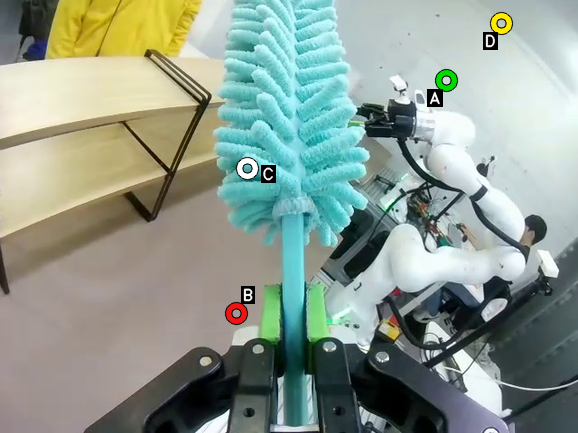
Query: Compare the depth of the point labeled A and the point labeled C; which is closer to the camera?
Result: the point labeled C
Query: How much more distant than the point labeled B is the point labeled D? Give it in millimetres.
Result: 1609 mm
